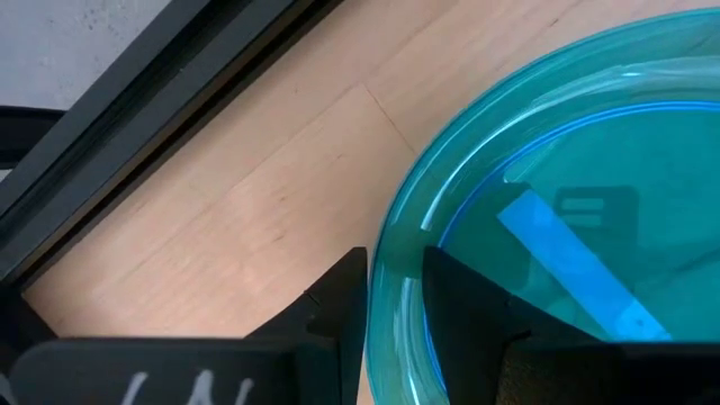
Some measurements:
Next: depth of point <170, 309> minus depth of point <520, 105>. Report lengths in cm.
3.1
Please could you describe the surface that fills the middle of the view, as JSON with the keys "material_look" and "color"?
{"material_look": "wood grain", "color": "light tan"}
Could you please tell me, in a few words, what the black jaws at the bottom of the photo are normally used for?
Gripping and holding objects
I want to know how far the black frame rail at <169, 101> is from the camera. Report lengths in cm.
9.4
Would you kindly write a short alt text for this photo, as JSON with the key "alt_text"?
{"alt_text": "A black gripper at the rim of a round, see-through teal item with a bright blue strip showing in it"}
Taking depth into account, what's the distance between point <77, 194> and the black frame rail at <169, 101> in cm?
4.1
